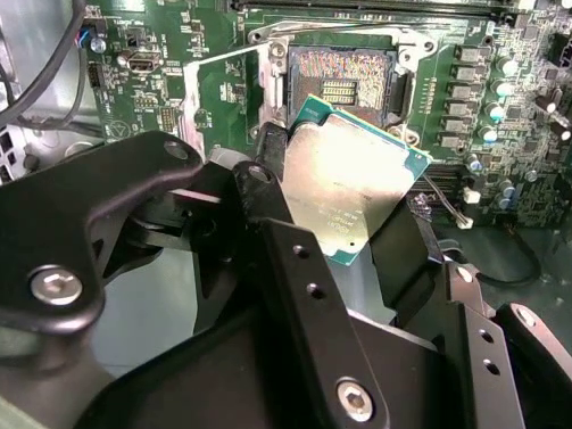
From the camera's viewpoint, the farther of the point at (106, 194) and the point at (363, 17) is the point at (363, 17).
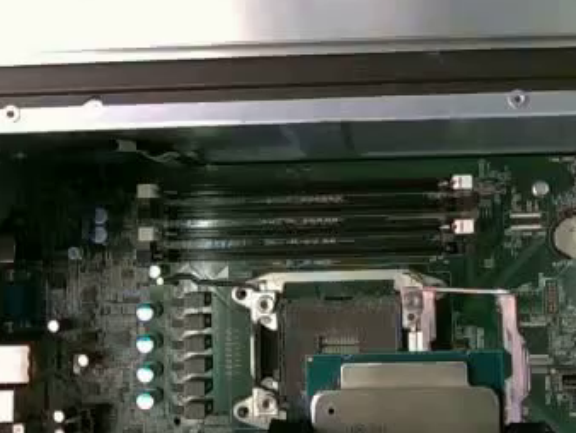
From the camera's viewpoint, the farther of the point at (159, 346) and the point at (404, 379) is the point at (159, 346).
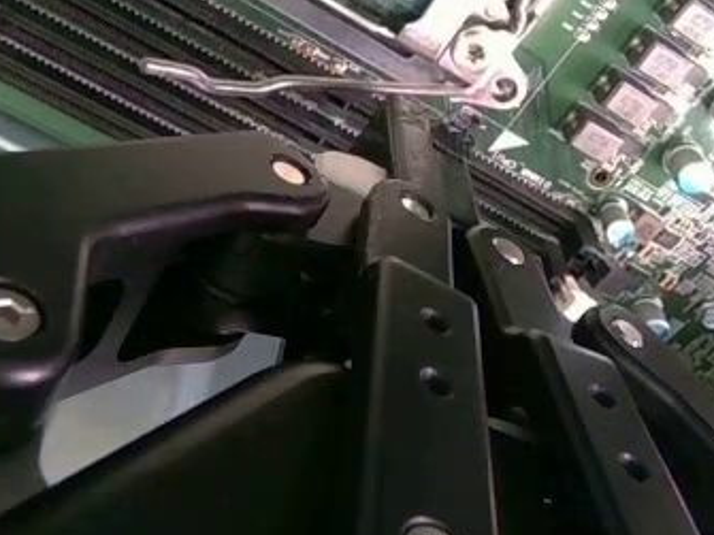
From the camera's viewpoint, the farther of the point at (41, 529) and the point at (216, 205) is the point at (216, 205).
